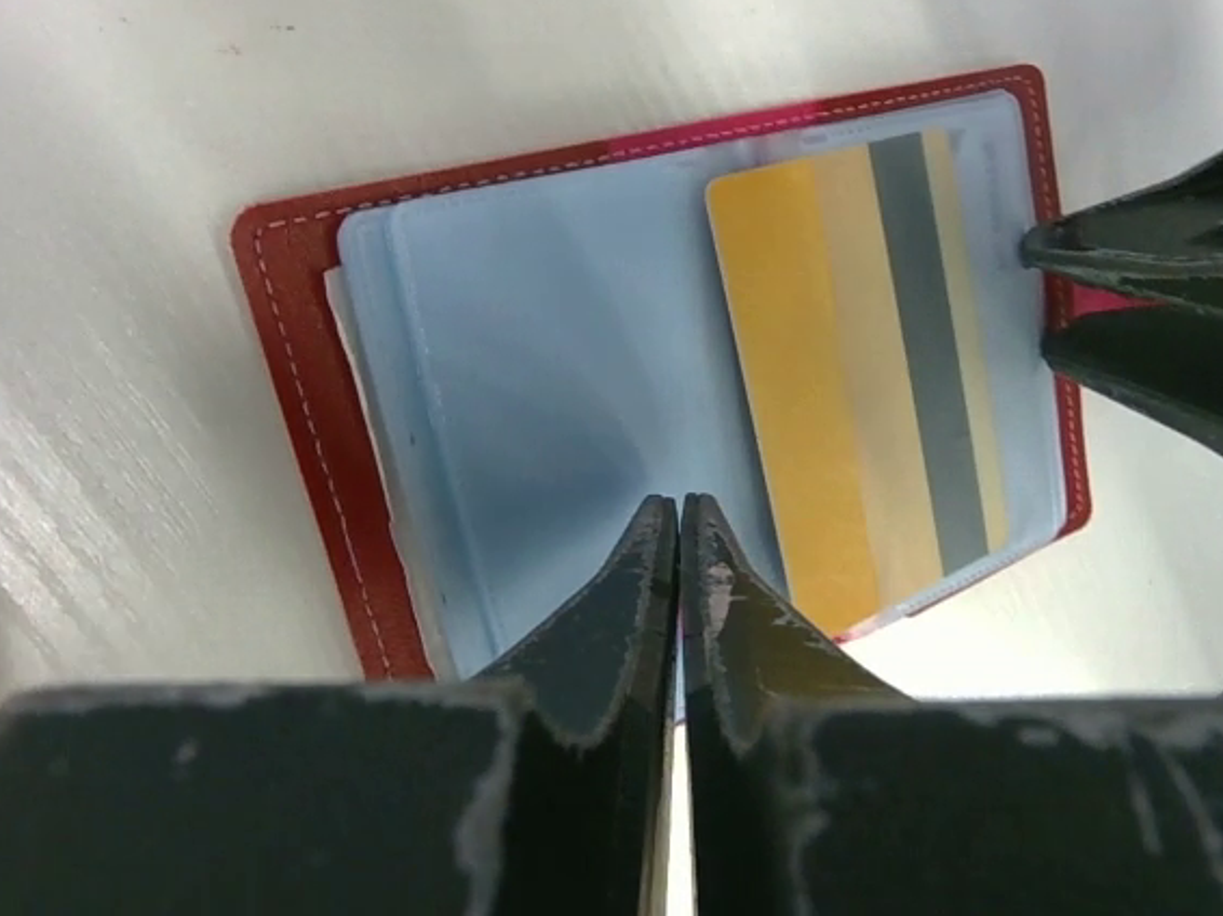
Question: Along whichever side is longest, how long is the yellow credit card?
Answer: 8.5cm

Question: Please report the distance between the lens and the yellow credit card.
Answer: 16.4cm

Question: I'd like the distance from the camera to the red card holder.
Answer: 13.0cm

